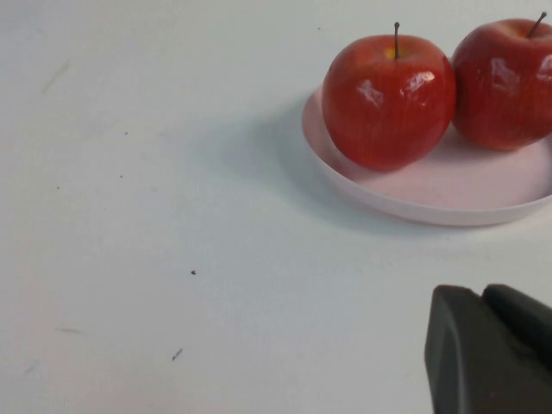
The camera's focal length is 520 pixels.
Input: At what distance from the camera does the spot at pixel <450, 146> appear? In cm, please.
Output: 35.7
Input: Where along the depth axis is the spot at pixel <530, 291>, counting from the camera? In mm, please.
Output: 266
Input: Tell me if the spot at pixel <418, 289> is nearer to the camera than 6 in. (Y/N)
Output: N.
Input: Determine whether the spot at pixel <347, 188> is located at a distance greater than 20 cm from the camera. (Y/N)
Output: Y.
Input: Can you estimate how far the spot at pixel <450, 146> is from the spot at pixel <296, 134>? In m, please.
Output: 0.108
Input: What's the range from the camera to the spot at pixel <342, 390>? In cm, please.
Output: 23.2
